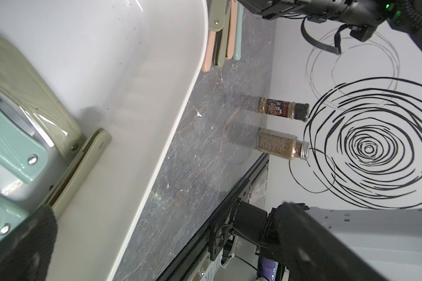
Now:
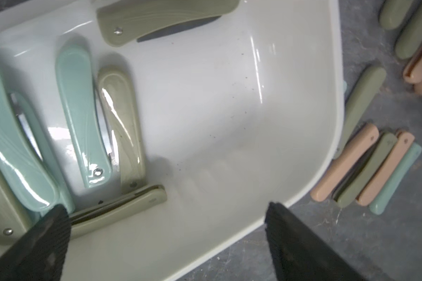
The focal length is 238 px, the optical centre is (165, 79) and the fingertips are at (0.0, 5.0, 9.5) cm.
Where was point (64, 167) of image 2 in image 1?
out of view
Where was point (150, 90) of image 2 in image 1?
[36, 48]
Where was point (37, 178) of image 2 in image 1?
out of view
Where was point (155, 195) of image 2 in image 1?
[101, 138]
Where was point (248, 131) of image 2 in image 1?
[144, 43]
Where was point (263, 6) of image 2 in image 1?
out of view
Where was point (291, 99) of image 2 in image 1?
out of view
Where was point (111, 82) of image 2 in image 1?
out of view
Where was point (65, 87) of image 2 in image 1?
out of view
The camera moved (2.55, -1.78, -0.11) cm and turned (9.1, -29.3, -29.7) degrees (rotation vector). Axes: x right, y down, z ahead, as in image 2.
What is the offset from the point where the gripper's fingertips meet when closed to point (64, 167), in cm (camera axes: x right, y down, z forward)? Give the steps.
Match in image 1: out of view, so can't triangulate
Depth by eye ≈ 17.4 cm
Right of the camera ≈ -7.4 cm
Down from the camera ≈ 6.0 cm
From the fingertips = (right, down, depth) - fingertips = (-7.4, 6.0, 17.4) - (0.0, 5.0, 9.5) = (-7.4, 1.0, 7.9) cm
Is that point where the fingertips would close? no
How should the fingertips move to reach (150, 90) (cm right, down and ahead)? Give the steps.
Match in image 1: (36, 48)
Lens distortion: small
Without the rotation = (36, 48) rotated by (-9.1, 29.3, 29.7) degrees = (183, 63)
Parallax in x = 183 - 150 = 33 px
Pixels from centre = 183 - 165 = 18 px
Depth = (focal length · move right - pixels from centre · move ahead) / parallax = (238 · 2.55 - 18 · (-0.11)) / 33 = (606.9 - (-1.98)) / 33 = 608.88 / 33 = 18.5 cm
Right of the camera = (x - centre x) · depth / focal length = (150 - 165) · 18.5 / 238 = -1.2 cm
Down from the camera = (y - centre y) · depth / focal length = (90 - 79) · 18.5 / 238 = 0.9 cm
From the fingertips = (right, down, depth) - fingertips = (-1.2, 0.9, 18.5) - (0.0, 5.0, 9.5) = (-1.2, -4.1, 9.0) cm
Is that point where the fingertips would close? no
